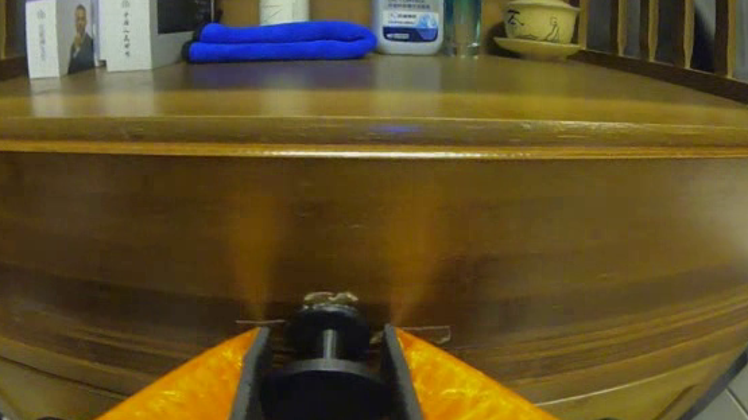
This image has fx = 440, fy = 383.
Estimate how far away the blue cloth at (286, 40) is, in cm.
31.7
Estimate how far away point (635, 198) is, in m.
0.127
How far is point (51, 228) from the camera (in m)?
0.133
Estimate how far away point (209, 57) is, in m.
0.292
